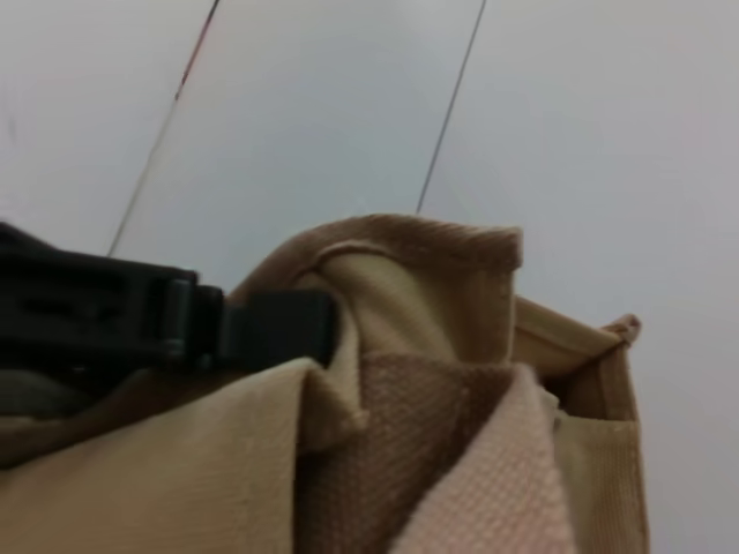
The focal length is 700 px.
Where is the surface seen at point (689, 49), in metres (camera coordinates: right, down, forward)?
(0.255, -0.188, 0.577)

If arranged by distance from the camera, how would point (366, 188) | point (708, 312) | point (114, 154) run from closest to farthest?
point (708, 312) < point (366, 188) < point (114, 154)

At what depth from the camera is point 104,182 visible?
835mm

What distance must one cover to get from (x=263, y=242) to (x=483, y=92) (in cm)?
26.9

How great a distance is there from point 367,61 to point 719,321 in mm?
453

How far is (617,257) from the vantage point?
1.780 ft

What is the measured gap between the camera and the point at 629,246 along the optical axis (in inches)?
21.31

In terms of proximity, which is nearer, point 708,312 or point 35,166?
point 708,312

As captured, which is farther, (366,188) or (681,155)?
(366,188)

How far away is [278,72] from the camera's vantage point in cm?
81.9

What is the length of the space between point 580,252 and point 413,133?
219mm

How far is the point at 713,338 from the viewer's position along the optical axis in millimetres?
485

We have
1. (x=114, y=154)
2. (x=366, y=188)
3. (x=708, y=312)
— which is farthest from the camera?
(x=114, y=154)

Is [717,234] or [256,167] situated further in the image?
[256,167]

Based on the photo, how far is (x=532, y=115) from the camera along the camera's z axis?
2.076 ft

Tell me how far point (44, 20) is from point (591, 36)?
0.57 meters

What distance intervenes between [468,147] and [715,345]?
0.928 ft

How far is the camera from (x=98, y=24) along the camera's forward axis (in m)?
0.80

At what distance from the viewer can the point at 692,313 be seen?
0.50 meters

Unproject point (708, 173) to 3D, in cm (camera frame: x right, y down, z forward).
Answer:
(24.9, -7.9, 53.1)

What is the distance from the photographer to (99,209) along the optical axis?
0.84 meters

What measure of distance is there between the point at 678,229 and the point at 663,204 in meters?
0.03

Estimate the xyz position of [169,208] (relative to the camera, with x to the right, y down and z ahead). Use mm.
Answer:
(-245, -83, 827)
